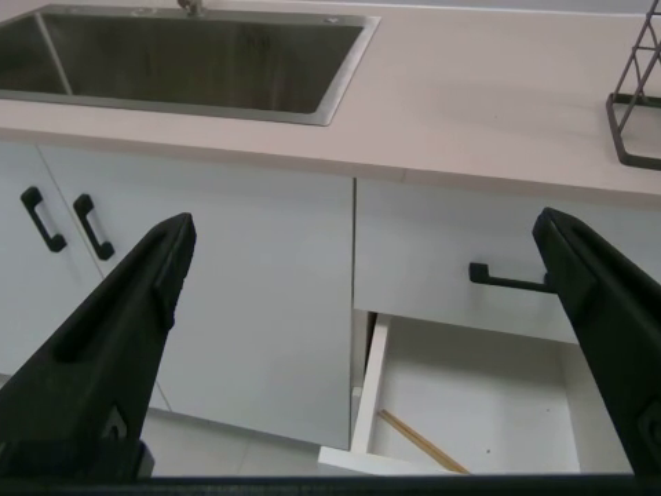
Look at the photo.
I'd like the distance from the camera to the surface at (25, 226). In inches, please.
Relative to the camera, the surface at (25, 226) sits at a depth of 25.7 in.
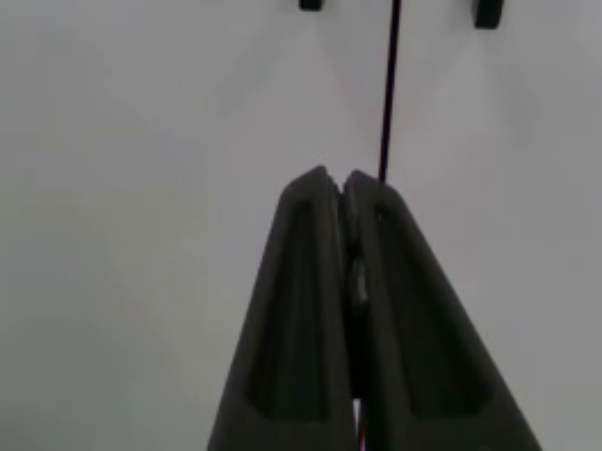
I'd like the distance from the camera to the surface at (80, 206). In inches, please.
Relative to the camera, the surface at (80, 206) sits at a depth of 18.8 in.
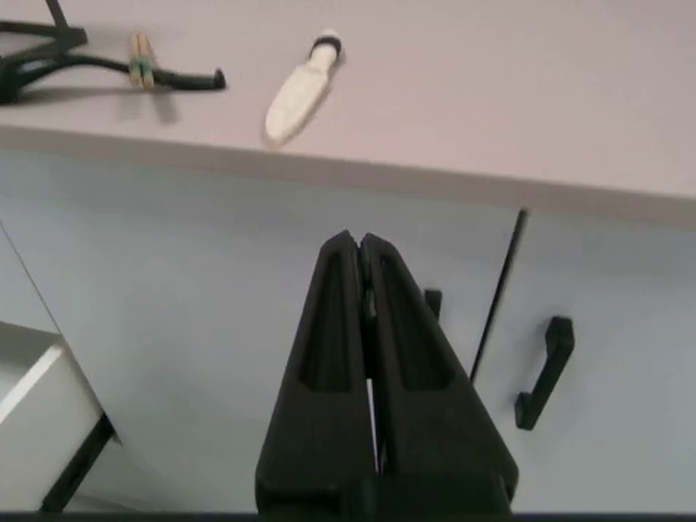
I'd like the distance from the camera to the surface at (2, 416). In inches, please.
Relative to the camera, the surface at (2, 416) sits at a depth of 17.0 in.
